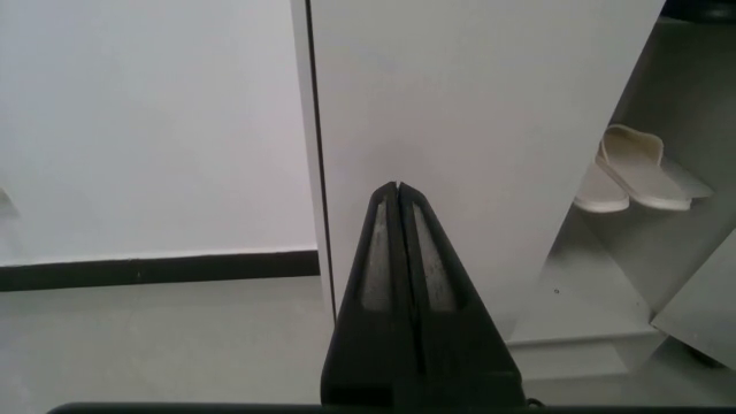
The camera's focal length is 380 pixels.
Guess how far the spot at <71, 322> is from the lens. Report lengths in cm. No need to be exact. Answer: 80 centimeters
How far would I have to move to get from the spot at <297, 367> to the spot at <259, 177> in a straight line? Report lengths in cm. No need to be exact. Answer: 38 centimeters
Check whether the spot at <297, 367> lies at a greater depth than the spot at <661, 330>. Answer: yes
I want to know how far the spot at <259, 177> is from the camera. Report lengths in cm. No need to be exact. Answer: 73 centimeters
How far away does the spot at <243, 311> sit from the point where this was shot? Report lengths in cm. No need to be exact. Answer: 82 centimeters
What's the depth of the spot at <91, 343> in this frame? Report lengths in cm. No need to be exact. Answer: 77 centimeters
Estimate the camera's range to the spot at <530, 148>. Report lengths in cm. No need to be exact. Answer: 36 centimeters
